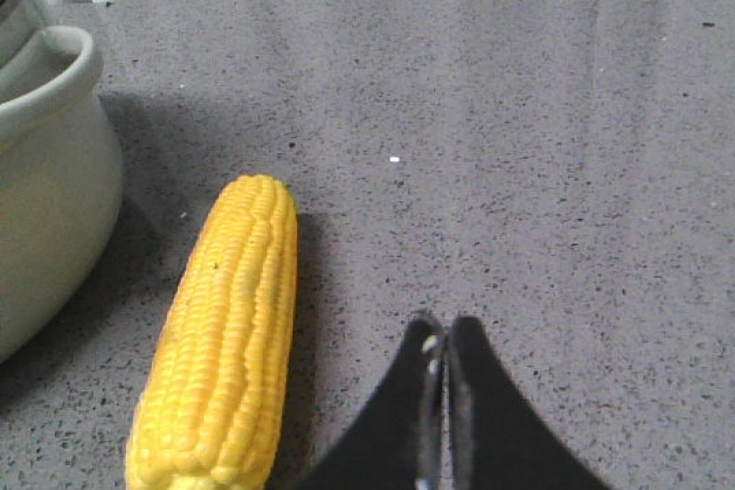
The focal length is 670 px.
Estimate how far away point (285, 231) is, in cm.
30.5
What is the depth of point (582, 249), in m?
0.33
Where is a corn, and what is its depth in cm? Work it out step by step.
Position in the image: (219, 346)
Edges: (160, 333), (288, 363)
Size in the image = √((288 − 160)² + (363 − 333)²) = 131 px
Actual size ≈ 4.9 cm
Depth = focal length × actual size ÷ size in the image = 670 × 4.9 ÷ 131 = 25.1 cm
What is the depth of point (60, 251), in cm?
28.5
